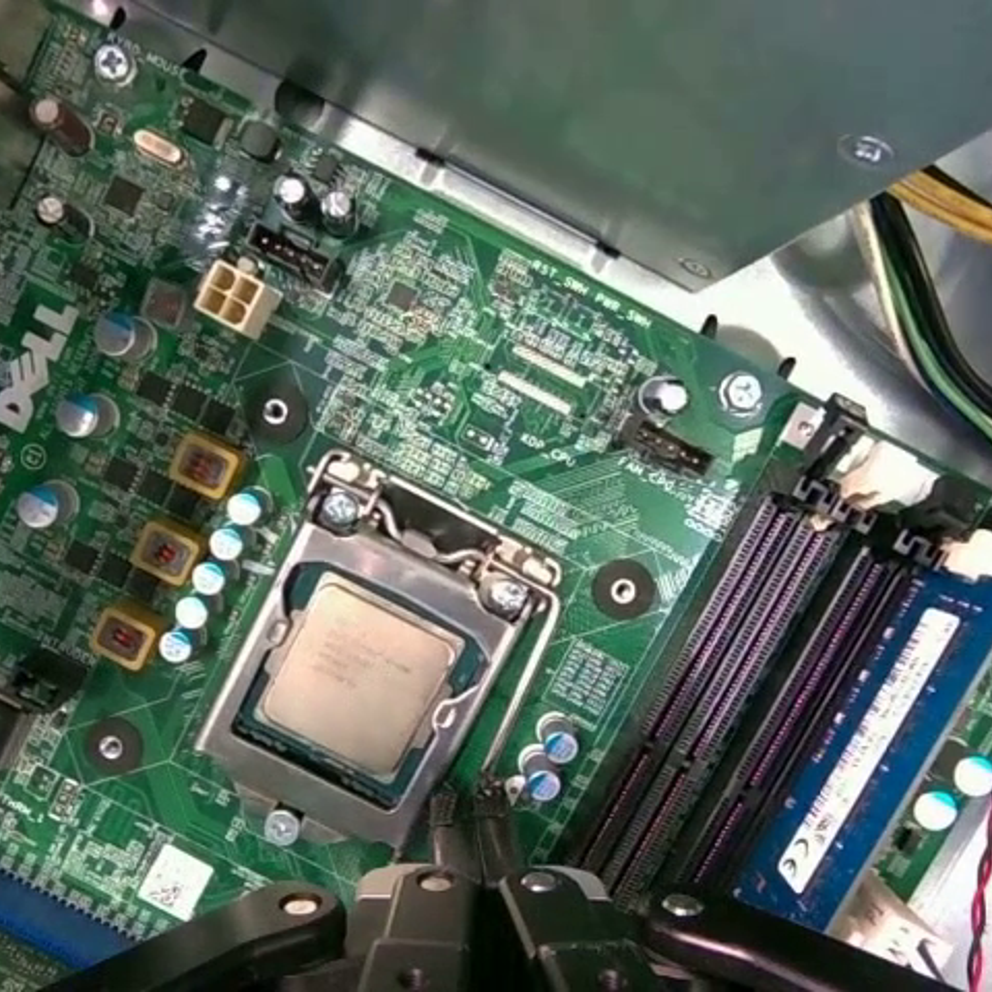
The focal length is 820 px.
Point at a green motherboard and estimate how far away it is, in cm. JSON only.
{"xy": [453, 356], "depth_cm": 15.5}
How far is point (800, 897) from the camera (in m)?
0.136
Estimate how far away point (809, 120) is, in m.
0.087
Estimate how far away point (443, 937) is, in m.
0.091
